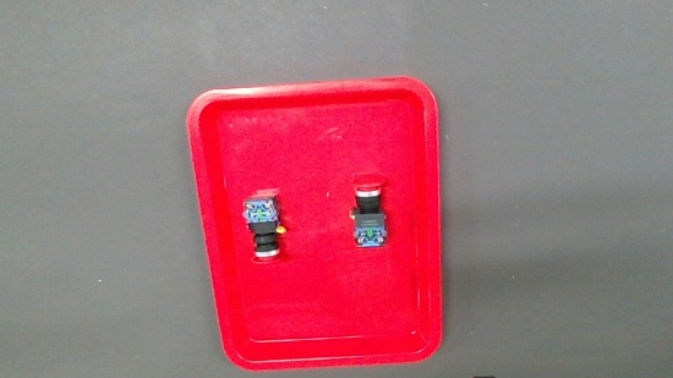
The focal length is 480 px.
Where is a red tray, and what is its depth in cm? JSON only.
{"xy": [330, 303], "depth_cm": 58.5}
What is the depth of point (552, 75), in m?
0.51
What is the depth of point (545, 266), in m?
0.57
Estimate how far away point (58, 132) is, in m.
0.53
